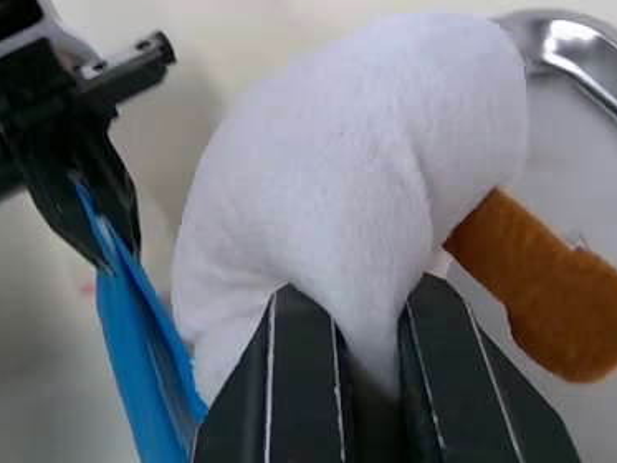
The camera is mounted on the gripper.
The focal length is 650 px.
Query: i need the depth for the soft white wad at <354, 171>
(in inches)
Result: It's 3.3 inches away.
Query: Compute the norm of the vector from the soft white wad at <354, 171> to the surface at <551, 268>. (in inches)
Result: ~1.3 inches
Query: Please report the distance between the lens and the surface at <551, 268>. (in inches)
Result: It's roughly 3.7 inches from the lens.
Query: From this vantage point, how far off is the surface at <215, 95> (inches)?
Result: 15.4 inches from the camera.
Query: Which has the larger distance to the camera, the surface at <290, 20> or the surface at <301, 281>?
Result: It's the surface at <290, 20>.
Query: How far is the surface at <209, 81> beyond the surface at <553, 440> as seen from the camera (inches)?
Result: 13.3 inches more distance.
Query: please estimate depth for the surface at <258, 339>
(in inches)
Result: 3.0 inches.
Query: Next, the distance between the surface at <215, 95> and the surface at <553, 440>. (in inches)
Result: Around 13.9 inches.
